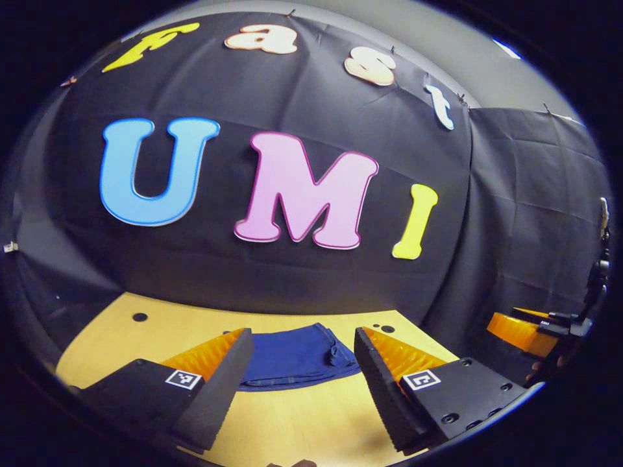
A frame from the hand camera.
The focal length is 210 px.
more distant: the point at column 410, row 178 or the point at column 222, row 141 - The point at column 410, row 178.
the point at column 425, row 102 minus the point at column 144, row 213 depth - 0.17 m.
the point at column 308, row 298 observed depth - 0.62 m.
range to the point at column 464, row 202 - 0.72 m.
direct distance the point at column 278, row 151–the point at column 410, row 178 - 0.43 m.
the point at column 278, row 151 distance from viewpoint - 0.46 m.
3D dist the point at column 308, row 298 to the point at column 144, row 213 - 0.55 m.
